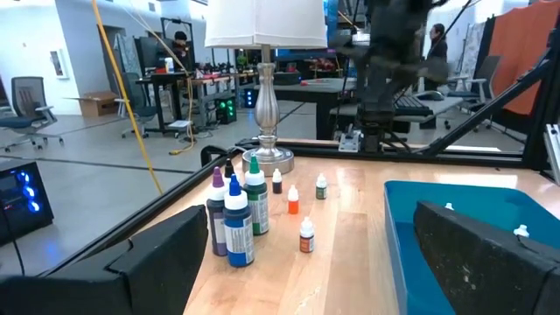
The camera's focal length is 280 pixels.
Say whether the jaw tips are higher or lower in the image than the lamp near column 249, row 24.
The jaw tips are lower in the image.
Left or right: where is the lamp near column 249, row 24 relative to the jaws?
From what I can see, left.
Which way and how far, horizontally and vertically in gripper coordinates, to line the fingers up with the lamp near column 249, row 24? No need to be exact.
Move the gripper 7 cm left and 11 cm up.
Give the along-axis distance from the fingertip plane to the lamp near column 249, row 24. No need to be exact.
Approx. 42 cm.
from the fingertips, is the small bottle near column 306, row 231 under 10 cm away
No
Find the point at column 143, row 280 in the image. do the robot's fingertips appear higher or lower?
The robot's fingertips are higher in the image.
